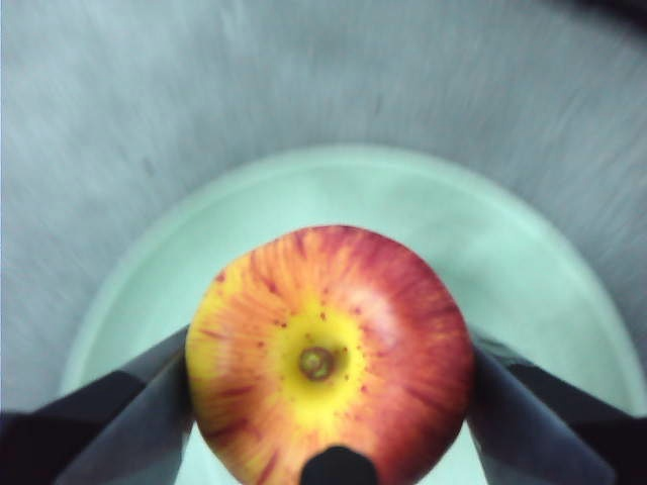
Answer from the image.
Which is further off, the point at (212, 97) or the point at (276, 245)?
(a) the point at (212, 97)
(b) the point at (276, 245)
(a)
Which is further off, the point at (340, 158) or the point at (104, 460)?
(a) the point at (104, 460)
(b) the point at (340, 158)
(b)
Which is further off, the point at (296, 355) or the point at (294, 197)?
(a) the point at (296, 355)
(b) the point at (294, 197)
(b)
